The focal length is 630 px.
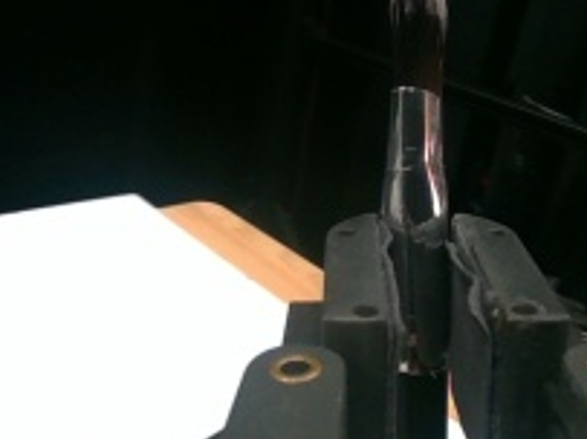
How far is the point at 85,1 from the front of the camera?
1233 millimetres

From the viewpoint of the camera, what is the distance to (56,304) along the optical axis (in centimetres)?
48.8

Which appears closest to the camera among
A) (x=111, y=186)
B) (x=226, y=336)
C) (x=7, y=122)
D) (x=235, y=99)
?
(x=226, y=336)

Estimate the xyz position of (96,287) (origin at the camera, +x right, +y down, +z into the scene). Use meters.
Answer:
(-0.155, 0.054, 0.518)

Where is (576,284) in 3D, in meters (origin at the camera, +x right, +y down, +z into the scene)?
(0.914, 0.210, 1.935)

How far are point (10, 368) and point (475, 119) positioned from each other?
1335 millimetres

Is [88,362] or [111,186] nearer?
[88,362]

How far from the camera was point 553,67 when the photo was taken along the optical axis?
5.730 ft

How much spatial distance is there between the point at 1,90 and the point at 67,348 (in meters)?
0.90

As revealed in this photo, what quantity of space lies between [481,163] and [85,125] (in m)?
0.94

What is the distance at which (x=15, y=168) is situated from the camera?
4.177 ft

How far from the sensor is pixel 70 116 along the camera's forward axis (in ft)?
4.29

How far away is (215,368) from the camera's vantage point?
0.45 m

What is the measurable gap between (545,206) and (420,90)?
6.548 feet

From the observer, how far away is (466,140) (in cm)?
156.3

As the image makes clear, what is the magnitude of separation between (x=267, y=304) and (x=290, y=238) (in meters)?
1.16

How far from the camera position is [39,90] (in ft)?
4.08

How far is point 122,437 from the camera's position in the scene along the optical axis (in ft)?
1.25

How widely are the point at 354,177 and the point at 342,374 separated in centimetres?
160.2

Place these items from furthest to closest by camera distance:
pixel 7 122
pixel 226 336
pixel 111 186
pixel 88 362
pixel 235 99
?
pixel 235 99 → pixel 111 186 → pixel 7 122 → pixel 226 336 → pixel 88 362

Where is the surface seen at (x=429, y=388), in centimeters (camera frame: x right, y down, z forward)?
(2.1, 2.6, 9.5)

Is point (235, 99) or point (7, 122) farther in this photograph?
point (235, 99)

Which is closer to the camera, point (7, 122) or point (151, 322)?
point (151, 322)
